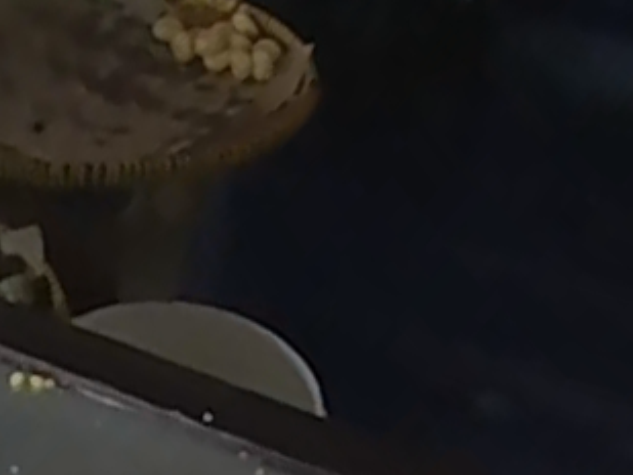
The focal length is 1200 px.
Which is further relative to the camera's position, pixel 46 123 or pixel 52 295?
pixel 46 123

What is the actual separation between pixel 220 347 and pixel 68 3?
2.174ft

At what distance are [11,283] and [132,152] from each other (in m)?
0.231

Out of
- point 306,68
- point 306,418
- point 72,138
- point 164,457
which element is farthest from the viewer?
point 306,68

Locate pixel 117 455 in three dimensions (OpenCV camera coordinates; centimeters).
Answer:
(-10.0, 11.0, 60.3)

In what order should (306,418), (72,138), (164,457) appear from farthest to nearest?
(72,138), (306,418), (164,457)

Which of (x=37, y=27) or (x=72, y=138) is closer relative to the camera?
(x=72, y=138)

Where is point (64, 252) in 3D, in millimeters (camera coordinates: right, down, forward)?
(-305, 19, 1440)

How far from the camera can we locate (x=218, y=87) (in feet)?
5.117

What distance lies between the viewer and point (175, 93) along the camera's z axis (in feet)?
5.151

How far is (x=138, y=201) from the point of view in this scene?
139.2 centimetres

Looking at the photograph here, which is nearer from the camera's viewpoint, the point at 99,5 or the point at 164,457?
the point at 164,457

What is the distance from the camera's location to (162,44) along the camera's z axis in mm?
1624

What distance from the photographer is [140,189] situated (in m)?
1.382

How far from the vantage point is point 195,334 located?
122.8cm

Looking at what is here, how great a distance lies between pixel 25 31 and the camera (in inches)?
63.74

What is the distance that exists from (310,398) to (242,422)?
0.075 metres

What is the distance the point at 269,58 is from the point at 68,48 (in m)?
0.281

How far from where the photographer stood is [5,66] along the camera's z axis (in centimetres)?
156.2

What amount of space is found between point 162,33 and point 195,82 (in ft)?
0.371

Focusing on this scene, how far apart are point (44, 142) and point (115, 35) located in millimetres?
298

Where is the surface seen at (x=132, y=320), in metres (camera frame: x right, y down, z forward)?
(-0.190, 0.085, 1.228)

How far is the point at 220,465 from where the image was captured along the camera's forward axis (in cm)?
60.9
